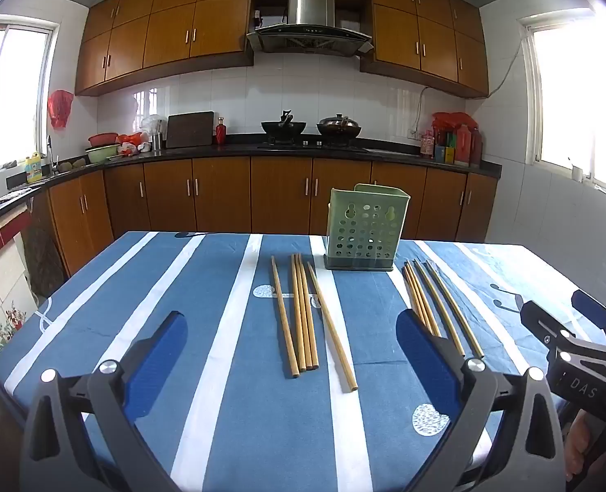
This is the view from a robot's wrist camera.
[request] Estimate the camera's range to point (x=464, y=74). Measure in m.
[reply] 1.40
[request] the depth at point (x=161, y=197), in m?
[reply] 1.51
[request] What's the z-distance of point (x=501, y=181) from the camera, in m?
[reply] 1.54
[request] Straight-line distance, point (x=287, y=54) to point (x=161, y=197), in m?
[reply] 1.53
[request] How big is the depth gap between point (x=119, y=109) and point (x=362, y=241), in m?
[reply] 1.24
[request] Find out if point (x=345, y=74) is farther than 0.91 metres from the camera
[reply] Yep.
